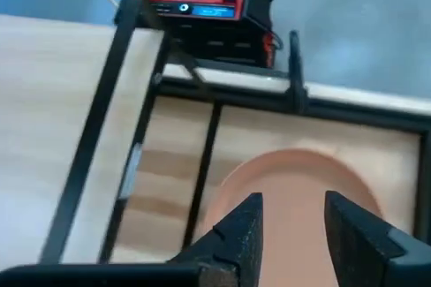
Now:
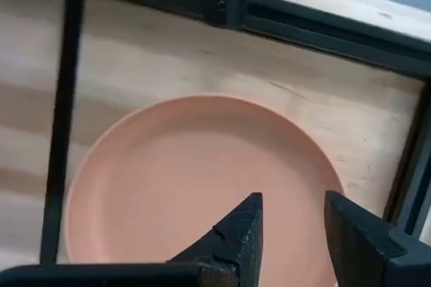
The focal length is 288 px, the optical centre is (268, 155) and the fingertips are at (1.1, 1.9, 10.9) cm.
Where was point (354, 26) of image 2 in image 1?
[369, 107]
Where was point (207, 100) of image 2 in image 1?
[285, 152]
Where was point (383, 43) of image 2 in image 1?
[388, 114]
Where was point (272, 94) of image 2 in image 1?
[325, 148]
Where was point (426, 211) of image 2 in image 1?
out of view
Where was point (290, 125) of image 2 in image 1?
[337, 165]
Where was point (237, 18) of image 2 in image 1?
[303, 109]
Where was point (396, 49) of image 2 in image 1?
[396, 117]
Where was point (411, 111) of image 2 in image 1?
[416, 154]
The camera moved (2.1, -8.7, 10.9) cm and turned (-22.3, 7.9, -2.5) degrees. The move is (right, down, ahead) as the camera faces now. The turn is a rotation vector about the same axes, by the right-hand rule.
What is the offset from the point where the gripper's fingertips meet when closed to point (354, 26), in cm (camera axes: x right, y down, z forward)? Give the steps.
Match in image 1: (369, 107)
Lens distortion: small
With the camera's turn undone = (369, 107) rotated by (22.3, -7.9, 2.5) degrees = (342, -14)
Disparity in y = -14 - 26 = -40 px
Pixels from centre = -14 - 155 = -169 px
Depth = (focal length * move down - pixels from centre * move ahead) / disparity = (288 * (-8.7) - (-169) * 10.9) / (-40) = (-2505.6 - (-1842.1)) / (-40) = -663.5 / (-40) = 16.6 cm
Right of the camera = (x - centre x) * depth / focal length = (354 - 268) * 16.6 / 288 = 5.0 cm
Down from the camera = (y - centre y) * depth / focal length = (26 - 155) * 16.6 / 288 = -7.4 cm
Offset = (right, down, depth) - fingertips = (5.0, -7.4, 16.6) - (1.1, 1.9, 10.9) = (3.9, -9.3, 5.7) cm
Between the fingers? no
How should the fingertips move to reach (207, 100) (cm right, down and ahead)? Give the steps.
Match in image 1: (285, 152)
Lens distortion: small
With the camera's turn undone = (285, 152) rotated by (22.3, -7.9, 2.5) degrees = (247, 33)
Disparity in y = 33 - 100 = -67 px
Pixels from centre = 33 - 155 = -122 px
Depth = (focal length * move down - pixels from centre * move ahead) / disparity = (288 * (-8.7) - (-122) * 10.9) / (-67) = (-2505.6 - (-1329.8)) / (-67) = -1175.8 / (-67) = 17.5 cm
Right of the camera = (x - centre x) * depth / focal length = (207 - 268) * 17.5 / 288 = -3.7 cm
Down from the camera = (y - centre y) * depth / focal length = (100 - 155) * 17.5 / 288 = -3.3 cm
Offset = (right, down, depth) - fingertips = (-3.7, -3.3, 17.5) - (1.1, 1.9, 10.9) = (-4.8, -5.2, 6.6) cm
Between the fingers? no
